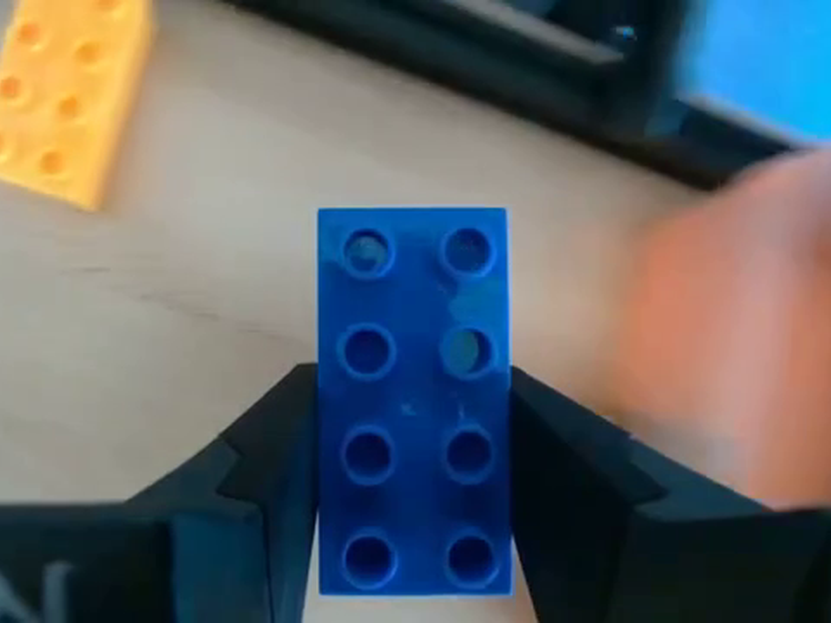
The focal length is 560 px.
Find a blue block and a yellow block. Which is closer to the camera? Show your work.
Blue block: pixel (412, 260), depth: about 9.2 cm
Yellow block: pixel (59, 94), depth: about 15.6 cm
Comparison: 9.2 < 15.6
Answer: blue block
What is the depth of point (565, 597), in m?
0.071
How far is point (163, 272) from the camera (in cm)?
17.9
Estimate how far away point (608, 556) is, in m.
0.061
